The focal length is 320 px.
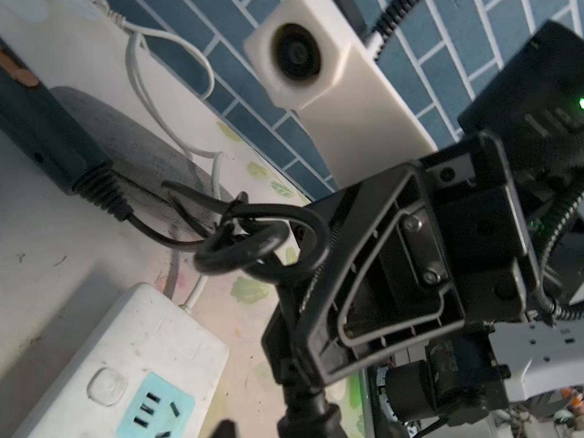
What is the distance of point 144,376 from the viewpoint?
0.561 feet

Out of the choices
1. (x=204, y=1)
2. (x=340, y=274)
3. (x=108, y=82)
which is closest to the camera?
(x=340, y=274)

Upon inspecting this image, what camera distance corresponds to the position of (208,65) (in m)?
0.410

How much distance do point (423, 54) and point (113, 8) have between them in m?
0.364

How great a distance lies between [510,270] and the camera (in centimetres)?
11.1

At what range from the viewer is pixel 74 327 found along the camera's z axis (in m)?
0.187

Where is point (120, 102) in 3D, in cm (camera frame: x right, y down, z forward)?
(-14.6, -9.2, 28.9)

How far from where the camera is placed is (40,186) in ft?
0.685

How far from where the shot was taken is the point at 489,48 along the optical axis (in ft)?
1.314

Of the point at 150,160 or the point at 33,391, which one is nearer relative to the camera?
the point at 33,391

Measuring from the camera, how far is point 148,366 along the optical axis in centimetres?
17.4

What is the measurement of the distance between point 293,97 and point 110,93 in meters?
0.233

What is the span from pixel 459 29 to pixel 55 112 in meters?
0.420

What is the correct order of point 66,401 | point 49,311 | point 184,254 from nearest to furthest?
point 66,401
point 49,311
point 184,254

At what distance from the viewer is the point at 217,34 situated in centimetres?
39.4

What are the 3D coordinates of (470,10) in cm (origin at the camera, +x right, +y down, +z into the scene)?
(20.8, -22.6, 37.1)

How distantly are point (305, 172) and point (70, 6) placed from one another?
33.1 centimetres

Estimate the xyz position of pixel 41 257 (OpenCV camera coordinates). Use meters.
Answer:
(-0.144, 0.021, 0.190)

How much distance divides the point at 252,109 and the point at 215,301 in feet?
0.915

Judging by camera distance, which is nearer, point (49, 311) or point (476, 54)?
point (49, 311)

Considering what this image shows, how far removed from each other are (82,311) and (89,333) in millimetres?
13

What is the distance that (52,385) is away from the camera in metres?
0.153

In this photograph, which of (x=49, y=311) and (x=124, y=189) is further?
(x=124, y=189)
